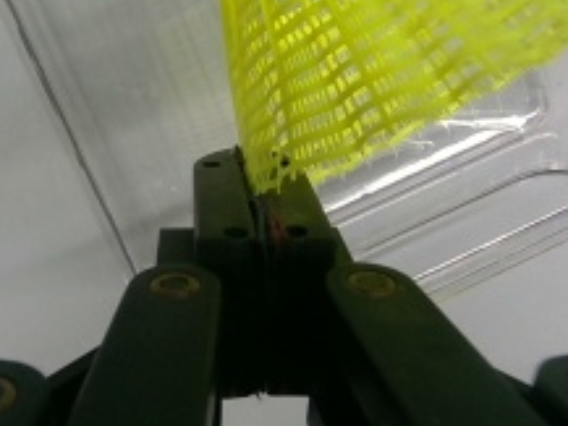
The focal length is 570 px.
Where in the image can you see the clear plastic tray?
(496, 199)

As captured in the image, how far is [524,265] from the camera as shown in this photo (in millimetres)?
231

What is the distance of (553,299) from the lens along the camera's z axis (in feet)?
0.781

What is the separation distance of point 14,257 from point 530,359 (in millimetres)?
202

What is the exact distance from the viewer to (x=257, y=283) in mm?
89

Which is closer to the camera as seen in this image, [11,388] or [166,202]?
[11,388]

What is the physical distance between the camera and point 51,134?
0.172 m

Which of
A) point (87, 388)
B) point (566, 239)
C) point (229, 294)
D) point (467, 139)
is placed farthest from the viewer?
point (566, 239)

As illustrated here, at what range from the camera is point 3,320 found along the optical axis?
17.7cm

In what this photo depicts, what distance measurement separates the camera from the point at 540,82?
219 mm

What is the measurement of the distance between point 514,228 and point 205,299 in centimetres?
17.8

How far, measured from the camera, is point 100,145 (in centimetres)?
17.7

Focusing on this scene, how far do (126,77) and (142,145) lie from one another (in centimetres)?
2.2

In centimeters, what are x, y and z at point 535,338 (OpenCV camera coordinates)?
(9.9, 5.1, 23.9)

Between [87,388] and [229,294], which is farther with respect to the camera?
[229,294]

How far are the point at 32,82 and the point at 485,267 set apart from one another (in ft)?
0.574

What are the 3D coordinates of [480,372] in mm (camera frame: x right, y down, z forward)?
(22, 18, 67)

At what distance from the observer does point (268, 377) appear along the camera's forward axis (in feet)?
0.298

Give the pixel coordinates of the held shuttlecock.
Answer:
(388, 37)
